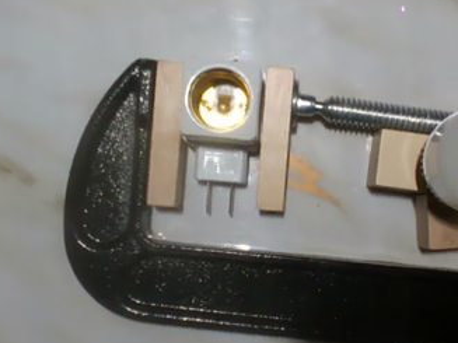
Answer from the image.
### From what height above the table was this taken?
35.7 cm

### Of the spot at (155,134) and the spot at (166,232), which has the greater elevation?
the spot at (155,134)

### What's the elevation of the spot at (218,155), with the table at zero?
1.8 cm

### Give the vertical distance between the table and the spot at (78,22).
0.0 cm

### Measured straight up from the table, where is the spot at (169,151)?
2.4 cm

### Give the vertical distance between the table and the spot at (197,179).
1.5 cm

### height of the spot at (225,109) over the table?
2.3 cm

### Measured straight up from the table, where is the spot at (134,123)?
1.9 cm

